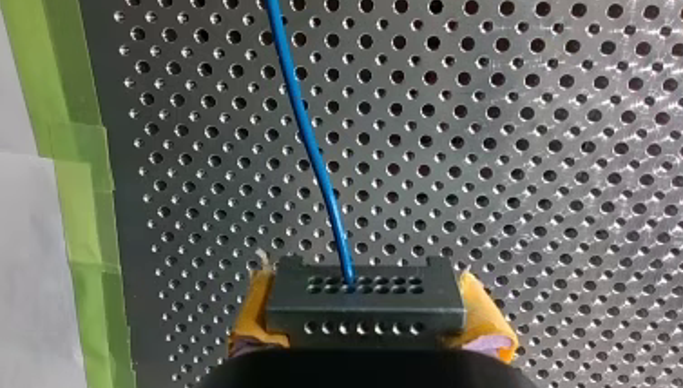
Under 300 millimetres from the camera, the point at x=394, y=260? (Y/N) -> N
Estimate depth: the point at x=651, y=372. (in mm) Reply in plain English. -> 399 millimetres, roughly.
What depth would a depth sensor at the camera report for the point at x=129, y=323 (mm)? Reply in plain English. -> Around 433 millimetres.
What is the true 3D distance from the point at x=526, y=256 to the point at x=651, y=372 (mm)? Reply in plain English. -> Just about 140 millimetres.
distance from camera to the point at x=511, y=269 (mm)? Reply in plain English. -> Looks like 378 millimetres.
